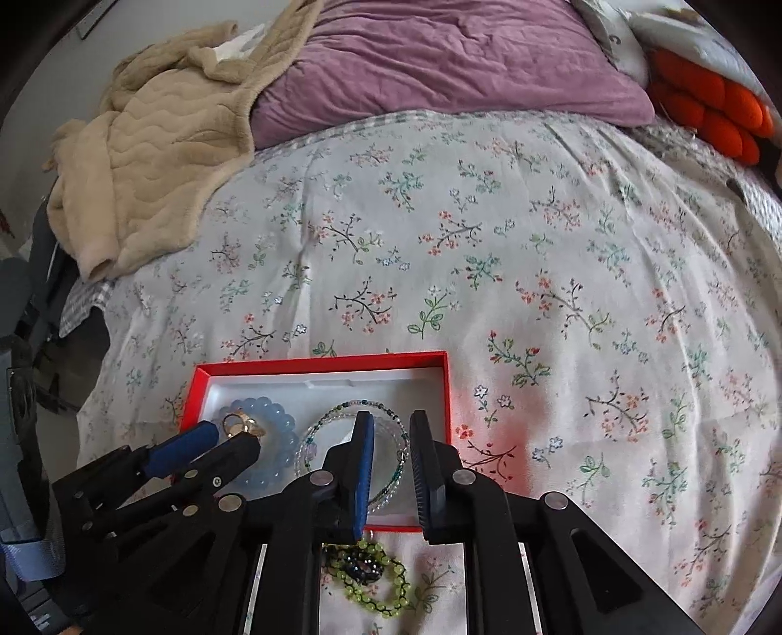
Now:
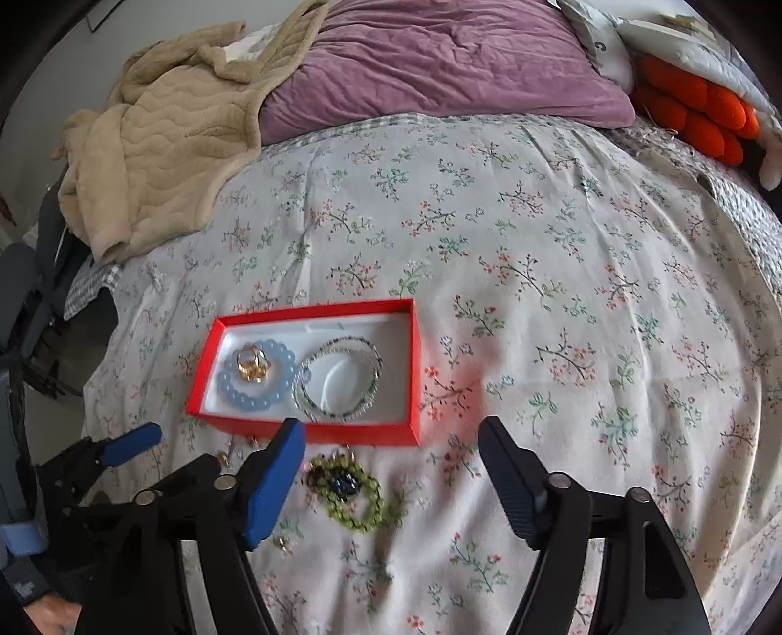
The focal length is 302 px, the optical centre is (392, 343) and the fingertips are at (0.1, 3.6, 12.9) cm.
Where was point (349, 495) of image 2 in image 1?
[369, 580]
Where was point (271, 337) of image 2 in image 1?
[265, 395]
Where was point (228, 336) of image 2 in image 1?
[214, 388]
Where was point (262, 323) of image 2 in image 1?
[253, 375]
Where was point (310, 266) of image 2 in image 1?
[309, 293]
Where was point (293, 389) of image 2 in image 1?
[295, 466]
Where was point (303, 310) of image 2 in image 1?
[303, 362]
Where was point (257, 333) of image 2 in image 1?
[248, 387]
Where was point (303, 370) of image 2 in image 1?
[306, 442]
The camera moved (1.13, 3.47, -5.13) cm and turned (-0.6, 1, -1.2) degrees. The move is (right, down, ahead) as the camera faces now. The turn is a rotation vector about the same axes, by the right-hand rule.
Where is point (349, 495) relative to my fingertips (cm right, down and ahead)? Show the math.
Match in image 1: (369, 580)
Lens distortion: too large to triangulate
Estimated depth ≈ 19.8 cm
Right of the camera ≈ -3.1 cm
Down from the camera ≈ 11.0 cm
Offset = (right, down, depth) − fingertips = (-3.1, 11.0, 19.8) − (0.1, 3.6, 12.9) = (-3.2, 7.4, 6.9) cm
Would the fingertips close on that exact spot? no
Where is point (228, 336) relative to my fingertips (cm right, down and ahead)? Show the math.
Match in image 1: (214, 388)
Lens distortion: too large to triangulate
Estimated depth ≈ 24.2 cm
Right of the camera ≈ -14.7 cm
Down from the camera ≈ -0.6 cm
Offset = (right, down, depth) − fingertips = (-14.7, -0.6, 24.2) − (0.1, 3.6, 12.9) = (-14.8, -4.2, 11.3) cm
Would the fingertips close on that exact spot? no
